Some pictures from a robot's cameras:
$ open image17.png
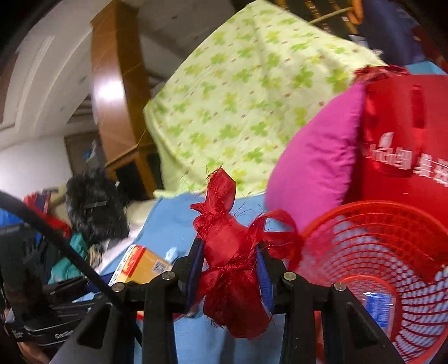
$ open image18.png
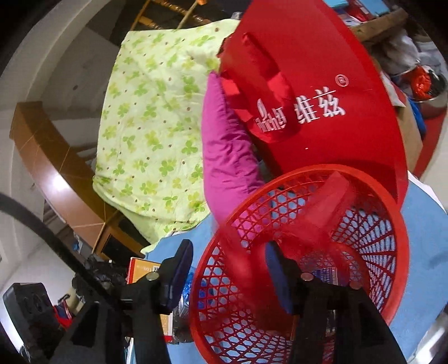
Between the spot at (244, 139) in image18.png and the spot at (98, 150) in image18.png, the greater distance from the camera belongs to the spot at (98, 150) in image18.png.
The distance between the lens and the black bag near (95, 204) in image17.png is 776 millimeters.
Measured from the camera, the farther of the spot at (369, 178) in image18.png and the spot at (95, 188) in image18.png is the spot at (95, 188) in image18.png.
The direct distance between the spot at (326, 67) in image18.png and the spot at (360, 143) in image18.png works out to 94 millimeters.
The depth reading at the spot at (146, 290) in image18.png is 67 millimeters.
